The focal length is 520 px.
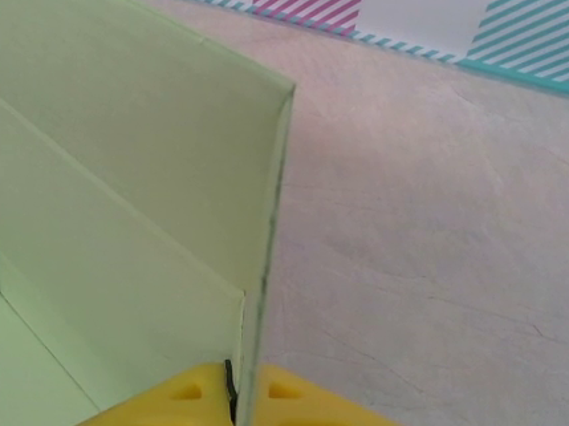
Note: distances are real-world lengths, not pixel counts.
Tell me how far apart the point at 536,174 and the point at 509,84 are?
0.088 meters

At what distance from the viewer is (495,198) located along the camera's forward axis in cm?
30.7

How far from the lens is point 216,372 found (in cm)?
8.5

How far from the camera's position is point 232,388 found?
0.264 feet

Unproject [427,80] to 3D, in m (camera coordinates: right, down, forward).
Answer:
(0.099, -0.093, 0.372)

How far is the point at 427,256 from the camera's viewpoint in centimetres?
27.5

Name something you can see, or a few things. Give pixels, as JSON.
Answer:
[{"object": "paper box", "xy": [76, 145]}]

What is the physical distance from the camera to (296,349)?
0.767 ft

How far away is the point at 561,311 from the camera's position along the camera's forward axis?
26.4 centimetres

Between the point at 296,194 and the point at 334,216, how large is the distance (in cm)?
2.5

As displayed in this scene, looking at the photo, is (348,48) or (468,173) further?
(348,48)

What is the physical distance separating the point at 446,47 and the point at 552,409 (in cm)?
27.6

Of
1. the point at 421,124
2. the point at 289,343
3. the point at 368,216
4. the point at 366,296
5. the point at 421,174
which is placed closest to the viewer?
the point at 289,343

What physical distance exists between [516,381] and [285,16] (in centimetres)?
32.0

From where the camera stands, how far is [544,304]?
265mm

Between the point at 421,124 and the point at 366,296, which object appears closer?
the point at 366,296

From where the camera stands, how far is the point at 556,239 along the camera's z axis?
0.962ft

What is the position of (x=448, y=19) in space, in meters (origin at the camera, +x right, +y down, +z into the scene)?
(0.121, -0.143, 0.395)
